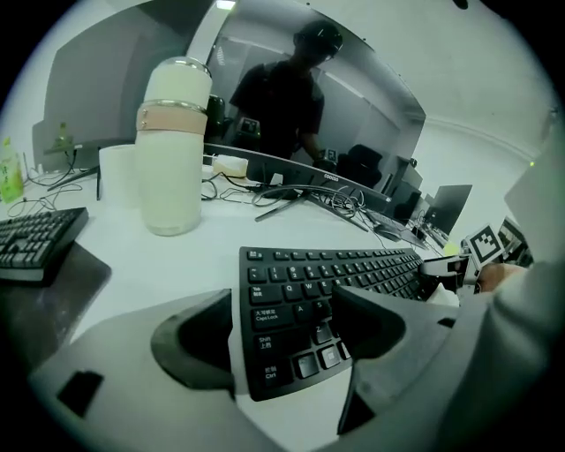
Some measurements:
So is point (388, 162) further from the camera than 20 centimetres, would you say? yes
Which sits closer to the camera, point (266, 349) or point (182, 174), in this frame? point (266, 349)
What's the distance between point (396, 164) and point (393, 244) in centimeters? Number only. 25.9
